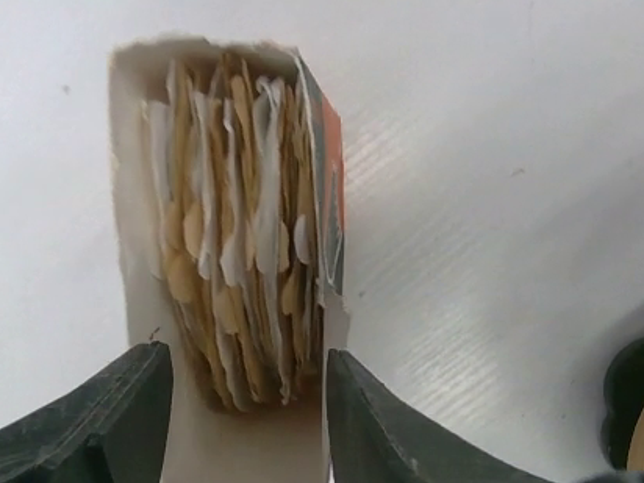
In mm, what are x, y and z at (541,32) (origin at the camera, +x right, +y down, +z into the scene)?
(97, -93, 288)

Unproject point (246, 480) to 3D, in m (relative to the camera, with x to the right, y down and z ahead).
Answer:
(-0.023, 0.072, 0.179)

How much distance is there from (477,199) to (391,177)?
0.134 feet

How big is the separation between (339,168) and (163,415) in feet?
0.53

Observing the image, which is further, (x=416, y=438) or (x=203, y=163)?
(x=203, y=163)

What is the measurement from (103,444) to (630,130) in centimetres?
27.4

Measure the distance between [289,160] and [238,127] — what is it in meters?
0.02

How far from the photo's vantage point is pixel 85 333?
11.98 inches

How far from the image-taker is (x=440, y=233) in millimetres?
294

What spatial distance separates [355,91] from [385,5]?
0.132ft

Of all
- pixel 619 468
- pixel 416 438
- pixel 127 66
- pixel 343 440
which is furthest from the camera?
pixel 619 468

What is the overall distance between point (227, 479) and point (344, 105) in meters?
0.18

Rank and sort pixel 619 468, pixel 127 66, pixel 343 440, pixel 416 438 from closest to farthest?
1. pixel 416 438
2. pixel 343 440
3. pixel 127 66
4. pixel 619 468

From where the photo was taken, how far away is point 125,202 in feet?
0.56

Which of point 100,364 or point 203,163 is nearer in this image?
point 203,163

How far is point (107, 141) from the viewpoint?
11.78 inches

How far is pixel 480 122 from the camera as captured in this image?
29.1 cm

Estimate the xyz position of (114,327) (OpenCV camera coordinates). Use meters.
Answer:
(-0.106, 0.044, 0.304)

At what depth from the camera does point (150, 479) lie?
0.12 meters

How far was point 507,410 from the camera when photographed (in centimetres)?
29.7

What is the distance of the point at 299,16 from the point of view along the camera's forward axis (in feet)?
0.96

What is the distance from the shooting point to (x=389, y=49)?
0.956 ft

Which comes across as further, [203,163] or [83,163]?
[83,163]
